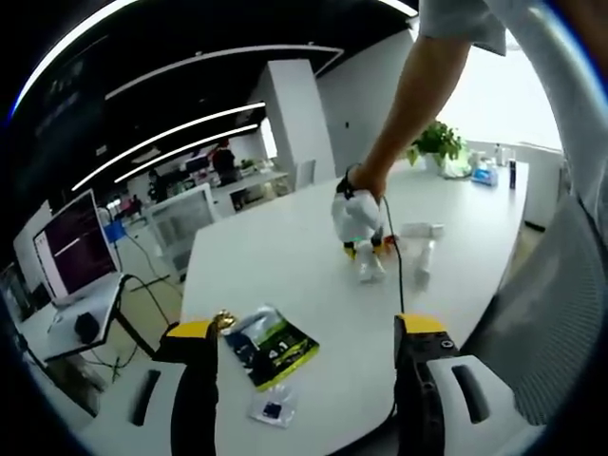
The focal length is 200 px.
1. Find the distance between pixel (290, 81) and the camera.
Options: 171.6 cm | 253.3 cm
253.3 cm
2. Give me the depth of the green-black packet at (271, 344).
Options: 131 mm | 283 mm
283 mm
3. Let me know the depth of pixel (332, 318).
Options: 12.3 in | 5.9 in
12.3 in
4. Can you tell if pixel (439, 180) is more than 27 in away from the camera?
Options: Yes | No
Yes
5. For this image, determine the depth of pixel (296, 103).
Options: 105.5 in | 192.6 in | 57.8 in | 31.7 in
105.5 in
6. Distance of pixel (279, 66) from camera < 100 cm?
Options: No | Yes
No
